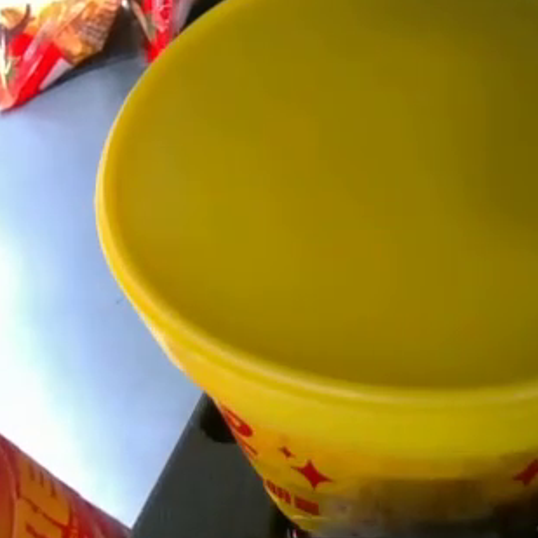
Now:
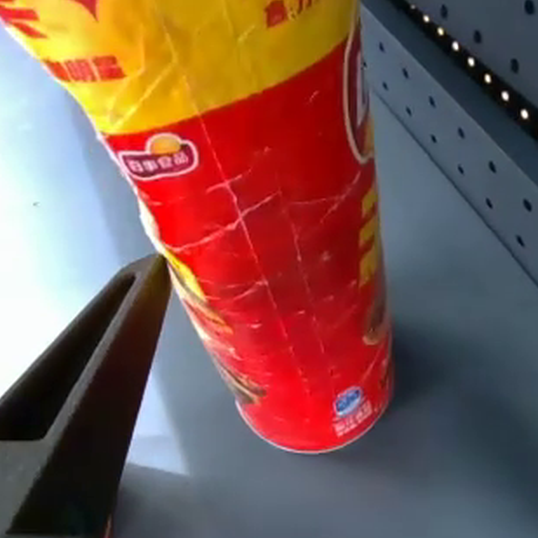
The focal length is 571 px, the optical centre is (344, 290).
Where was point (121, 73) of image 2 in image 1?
moved
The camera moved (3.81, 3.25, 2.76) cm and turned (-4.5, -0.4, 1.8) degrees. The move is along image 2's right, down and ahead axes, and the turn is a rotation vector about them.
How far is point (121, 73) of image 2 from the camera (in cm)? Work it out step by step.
Match in image 1: it moved, so can't triangulate
Estimated depth ≈ 8.8 cm
